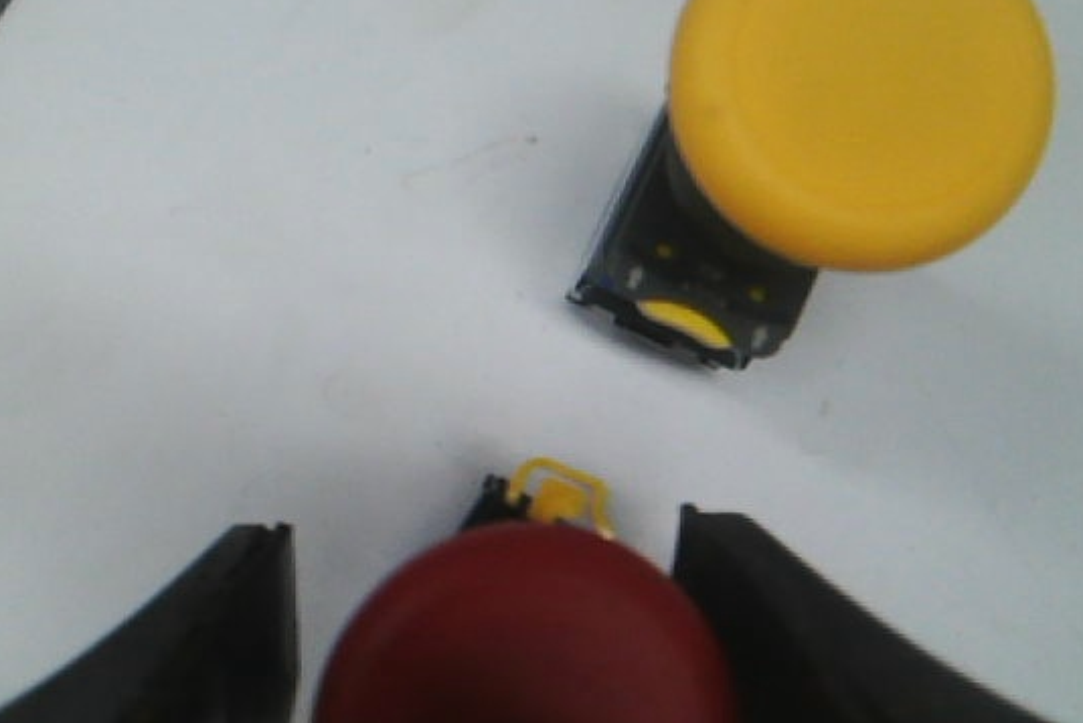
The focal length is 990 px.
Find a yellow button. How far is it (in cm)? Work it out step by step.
Position in the image: (863, 61)
Opposite edges: (671, 92), (1053, 92)
Size in the image = 1053 - 671 = 382 px
Actual size ≈ 3.8 cm
Depth = focal length × actual size / size in the image = 990 × 3.8 / 382 = 9.8 cm
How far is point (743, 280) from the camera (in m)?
0.14
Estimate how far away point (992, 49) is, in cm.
10.0
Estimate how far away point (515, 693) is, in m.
0.09
